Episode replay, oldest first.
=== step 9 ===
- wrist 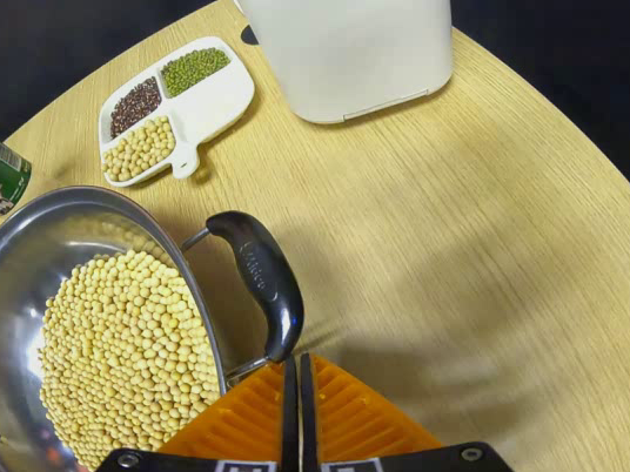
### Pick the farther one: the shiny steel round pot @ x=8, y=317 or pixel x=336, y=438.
The shiny steel round pot @ x=8, y=317

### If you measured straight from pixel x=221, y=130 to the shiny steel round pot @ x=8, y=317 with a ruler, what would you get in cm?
Approximately 24.0 cm

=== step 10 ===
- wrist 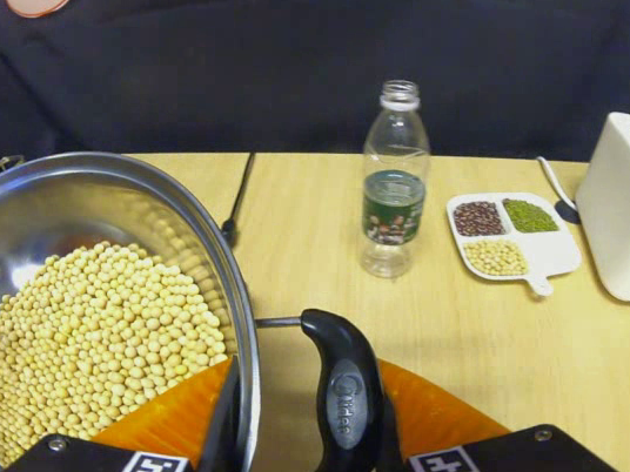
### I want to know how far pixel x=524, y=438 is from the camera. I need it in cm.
Approximately 6.7 cm

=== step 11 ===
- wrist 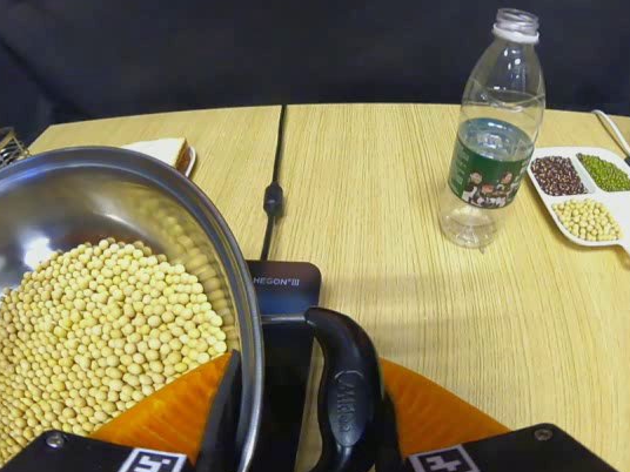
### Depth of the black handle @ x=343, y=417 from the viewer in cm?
Approximately 9.7 cm

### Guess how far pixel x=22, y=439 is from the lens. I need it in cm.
Approximately 12.6 cm

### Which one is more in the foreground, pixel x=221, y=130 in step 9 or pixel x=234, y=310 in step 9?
Pixel x=234, y=310 in step 9

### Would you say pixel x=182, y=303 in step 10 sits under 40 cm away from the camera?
Yes

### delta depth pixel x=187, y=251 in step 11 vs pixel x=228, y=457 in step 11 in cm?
Approximately 9.9 cm

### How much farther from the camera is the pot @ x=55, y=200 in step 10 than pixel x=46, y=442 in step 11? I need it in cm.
13.5 cm

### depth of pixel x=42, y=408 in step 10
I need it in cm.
Approximately 14.6 cm

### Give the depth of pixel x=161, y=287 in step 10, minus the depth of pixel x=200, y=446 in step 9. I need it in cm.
11.3 cm

